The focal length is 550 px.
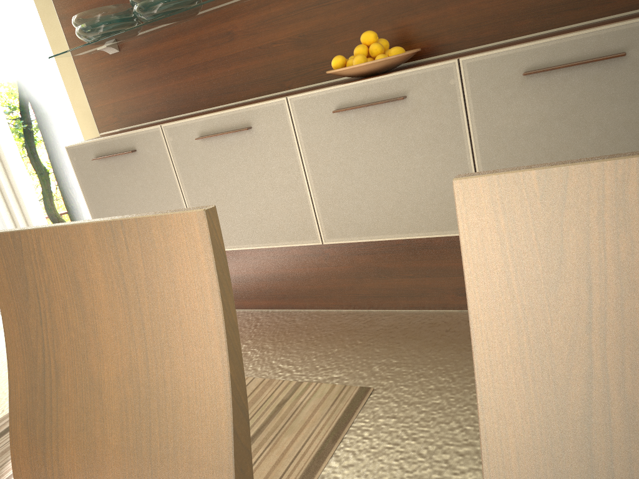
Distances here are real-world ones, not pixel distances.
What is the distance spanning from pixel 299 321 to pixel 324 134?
1032mm

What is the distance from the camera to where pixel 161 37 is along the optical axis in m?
2.52

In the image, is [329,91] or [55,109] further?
[55,109]

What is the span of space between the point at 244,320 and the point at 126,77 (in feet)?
4.36

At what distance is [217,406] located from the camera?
526 mm

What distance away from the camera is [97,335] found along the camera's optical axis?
1.98 ft

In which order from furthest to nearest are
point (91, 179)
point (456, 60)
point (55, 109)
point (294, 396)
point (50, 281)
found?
1. point (55, 109)
2. point (91, 179)
3. point (294, 396)
4. point (456, 60)
5. point (50, 281)

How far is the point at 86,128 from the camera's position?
118 inches

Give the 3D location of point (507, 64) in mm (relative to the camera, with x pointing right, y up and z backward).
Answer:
(547, 509, -1609)

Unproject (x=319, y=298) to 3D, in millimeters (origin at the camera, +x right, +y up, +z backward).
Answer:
(-2, -286, -2680)

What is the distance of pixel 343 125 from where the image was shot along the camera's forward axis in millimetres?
1910

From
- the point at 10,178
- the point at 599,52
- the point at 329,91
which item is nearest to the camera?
the point at 599,52

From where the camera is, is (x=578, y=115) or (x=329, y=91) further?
(x=329, y=91)

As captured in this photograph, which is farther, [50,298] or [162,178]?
[162,178]

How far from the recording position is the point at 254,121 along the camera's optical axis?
206cm

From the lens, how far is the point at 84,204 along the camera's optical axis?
3428mm

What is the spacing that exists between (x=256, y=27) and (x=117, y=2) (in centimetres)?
76

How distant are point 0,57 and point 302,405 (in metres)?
2.80

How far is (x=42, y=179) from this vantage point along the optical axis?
352cm

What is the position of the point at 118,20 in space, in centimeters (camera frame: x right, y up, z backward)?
(-84, 92, -231)

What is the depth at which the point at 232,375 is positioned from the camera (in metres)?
0.52

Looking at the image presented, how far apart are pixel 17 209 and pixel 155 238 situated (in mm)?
3649

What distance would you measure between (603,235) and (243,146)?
1.87 m
